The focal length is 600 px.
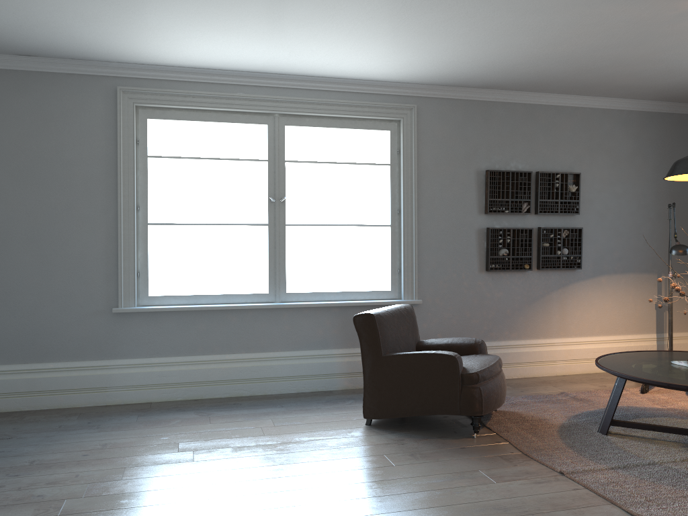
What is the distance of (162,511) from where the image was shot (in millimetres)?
2790

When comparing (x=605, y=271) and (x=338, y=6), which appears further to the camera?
(x=605, y=271)

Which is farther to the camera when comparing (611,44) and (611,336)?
(611,336)

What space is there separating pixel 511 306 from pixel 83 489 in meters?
4.05

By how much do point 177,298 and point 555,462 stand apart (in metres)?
3.16

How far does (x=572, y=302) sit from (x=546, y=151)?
151cm

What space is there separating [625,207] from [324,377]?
138 inches

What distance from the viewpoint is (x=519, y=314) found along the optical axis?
5.76m

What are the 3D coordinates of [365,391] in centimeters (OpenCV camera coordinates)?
(15, 95, 414)

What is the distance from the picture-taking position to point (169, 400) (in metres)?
4.89

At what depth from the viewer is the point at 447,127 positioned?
5.57m

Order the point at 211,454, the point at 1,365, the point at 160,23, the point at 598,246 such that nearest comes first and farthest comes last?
the point at 211,454, the point at 160,23, the point at 1,365, the point at 598,246

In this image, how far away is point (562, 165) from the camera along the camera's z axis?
5884 mm

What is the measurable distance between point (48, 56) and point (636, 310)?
5882 millimetres

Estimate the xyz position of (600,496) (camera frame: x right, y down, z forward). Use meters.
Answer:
(1.26, 1.19, 2.93)

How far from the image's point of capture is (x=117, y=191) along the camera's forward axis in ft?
15.8

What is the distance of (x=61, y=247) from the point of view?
4723 millimetres

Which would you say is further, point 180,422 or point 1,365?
point 1,365

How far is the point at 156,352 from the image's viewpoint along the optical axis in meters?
4.91

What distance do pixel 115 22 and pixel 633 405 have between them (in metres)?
4.65

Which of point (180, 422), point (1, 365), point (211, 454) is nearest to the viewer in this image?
point (211, 454)

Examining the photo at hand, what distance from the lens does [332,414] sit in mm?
4466

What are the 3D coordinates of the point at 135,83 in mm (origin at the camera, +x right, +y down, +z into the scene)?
(-1704, -1392, 4866)
